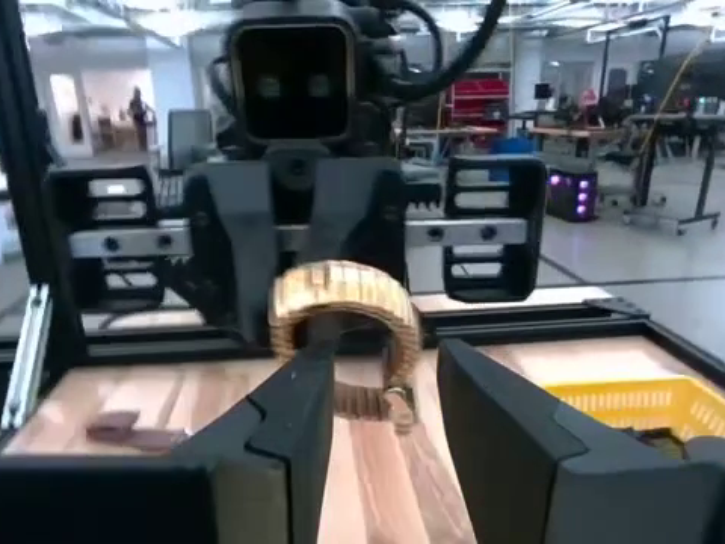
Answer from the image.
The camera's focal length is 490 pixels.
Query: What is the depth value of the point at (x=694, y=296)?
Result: 3.04 meters.
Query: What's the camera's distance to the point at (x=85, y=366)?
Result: 0.58 meters.
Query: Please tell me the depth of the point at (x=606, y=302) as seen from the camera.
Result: 0.71 meters.
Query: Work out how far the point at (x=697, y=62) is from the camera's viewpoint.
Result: 4.38 meters.
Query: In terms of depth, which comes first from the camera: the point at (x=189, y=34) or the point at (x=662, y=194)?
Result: The point at (x=189, y=34).
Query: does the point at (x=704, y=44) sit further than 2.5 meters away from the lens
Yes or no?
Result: Yes.
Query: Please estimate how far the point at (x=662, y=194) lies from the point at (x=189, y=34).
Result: 4.68 meters.
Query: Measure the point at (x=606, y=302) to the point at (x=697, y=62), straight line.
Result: 4.84 meters.
